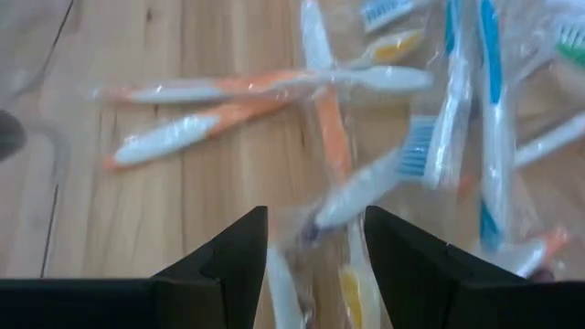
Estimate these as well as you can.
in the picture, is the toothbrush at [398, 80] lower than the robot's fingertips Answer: no
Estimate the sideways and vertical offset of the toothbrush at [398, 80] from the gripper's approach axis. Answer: right by 3.9 cm / up by 4.6 cm
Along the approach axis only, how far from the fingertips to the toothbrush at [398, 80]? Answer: 4.7 cm
